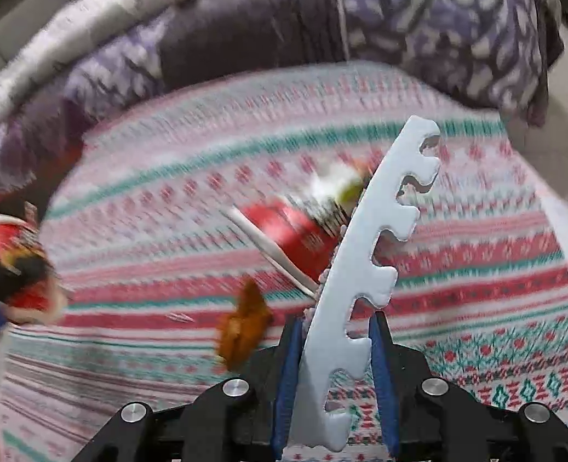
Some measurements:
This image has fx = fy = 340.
### distance the spot at pixel (x=267, y=448) and the spot at pixel (x=522, y=382)
Report lengths in m. No need to be exact.
0.17 m

### How much distance separates the camera from the spot at pixel (x=522, y=382) in m? No need to be exact.
0.14 m

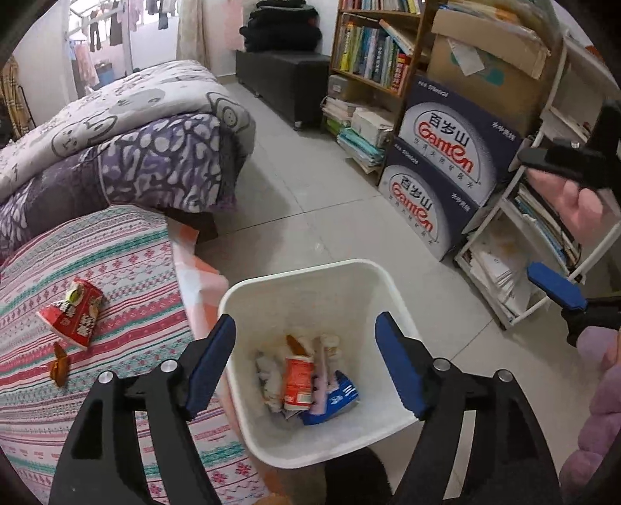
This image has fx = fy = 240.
### distance the spot at pixel (x=409, y=202) and the spot at pixel (x=386, y=340)
Report lengths in m. No need to be exact.
0.73 m

### How much distance separates the camera from the spot at pixel (x=259, y=80) in m? No need to be exact.
1.22 m

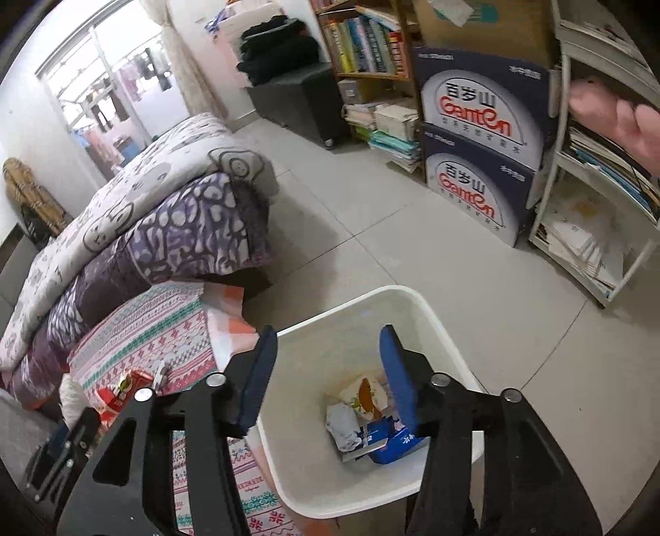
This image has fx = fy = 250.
### distance the spot at pixel (x=266, y=67) and the spot at pixel (x=489, y=182)
Report lengths in m. No need to be exact.
1.45 m

### How much distance separates the camera from the spot at pixel (x=152, y=298) in m? No need to be exact.
0.42 m

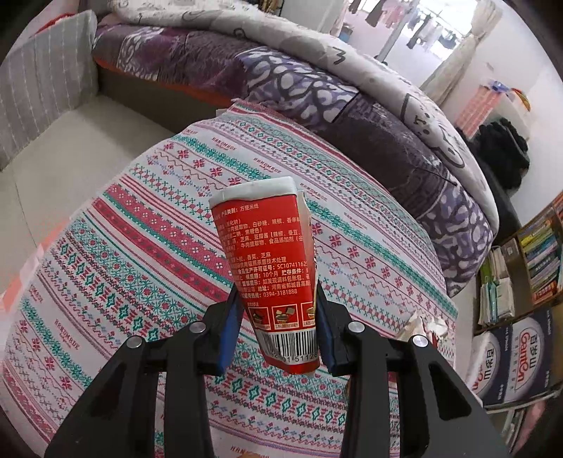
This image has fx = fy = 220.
### distance the spot at pixel (x=183, y=165) and the spot at pixel (x=413, y=93)
Report lengths in m. No need to be exact.
0.53 m

### How much distance separates the camera from the spot at pixel (x=391, y=228) in m? No need to be exact.
0.31 m

